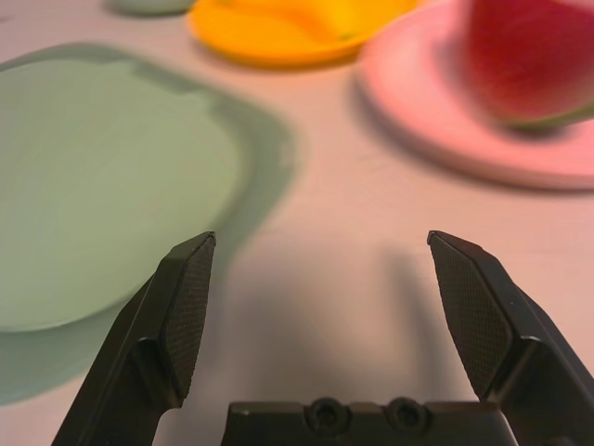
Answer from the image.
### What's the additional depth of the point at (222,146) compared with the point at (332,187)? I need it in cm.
3.2 cm

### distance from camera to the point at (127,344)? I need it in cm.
7.6 cm

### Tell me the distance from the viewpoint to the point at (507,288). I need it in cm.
8.9 cm

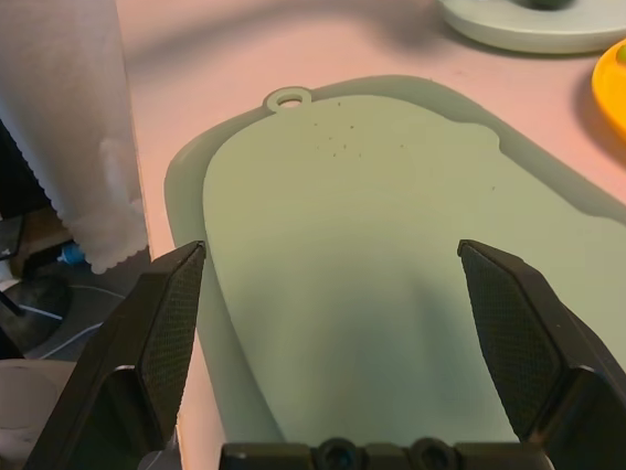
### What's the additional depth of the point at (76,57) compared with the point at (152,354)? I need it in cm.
77.0 cm

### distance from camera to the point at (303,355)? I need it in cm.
19.1 cm

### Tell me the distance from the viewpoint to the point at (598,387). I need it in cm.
7.6 cm

